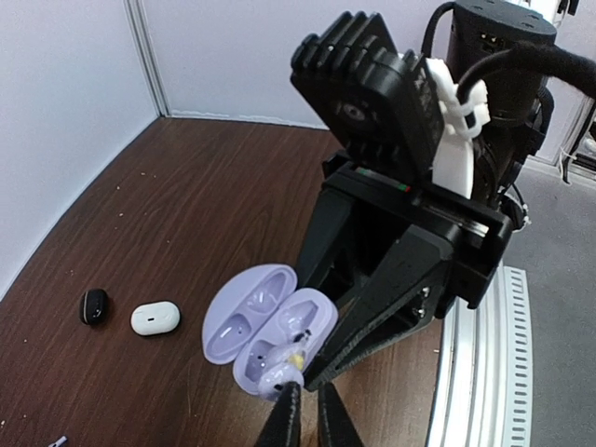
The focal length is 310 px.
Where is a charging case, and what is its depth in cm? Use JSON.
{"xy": [257, 314], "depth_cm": 11.6}
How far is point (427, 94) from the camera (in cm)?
7.8
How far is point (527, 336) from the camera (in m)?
0.322
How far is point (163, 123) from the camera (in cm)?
70.9
